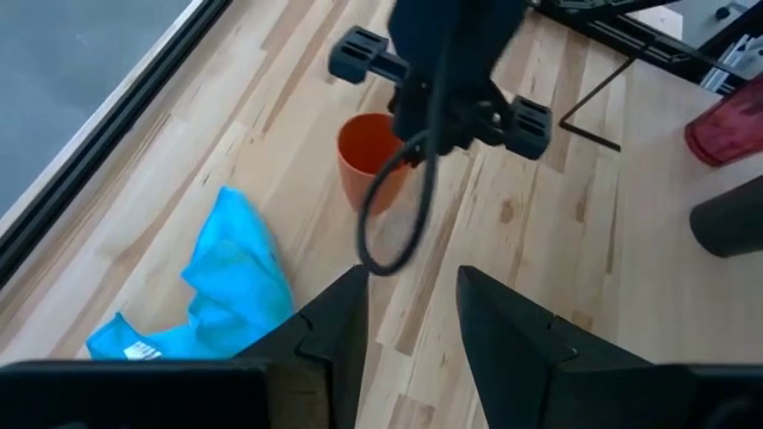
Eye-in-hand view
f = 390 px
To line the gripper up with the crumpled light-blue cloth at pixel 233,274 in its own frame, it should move 0.160 m left and 0.127 m down.
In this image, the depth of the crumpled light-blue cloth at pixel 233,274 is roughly 0.380 m.
